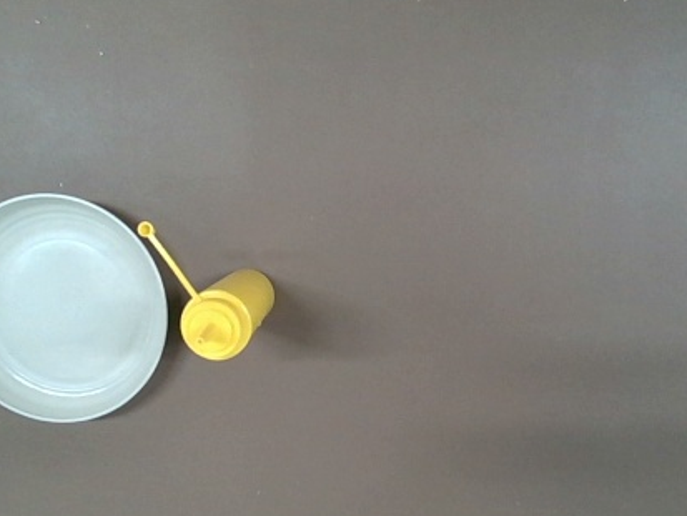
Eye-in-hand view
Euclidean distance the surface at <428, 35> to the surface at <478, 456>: 14.3 inches
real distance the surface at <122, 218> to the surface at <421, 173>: 10.2 inches
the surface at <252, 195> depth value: 21.7 inches
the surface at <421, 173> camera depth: 21.5 inches
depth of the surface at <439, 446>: 22.3 inches
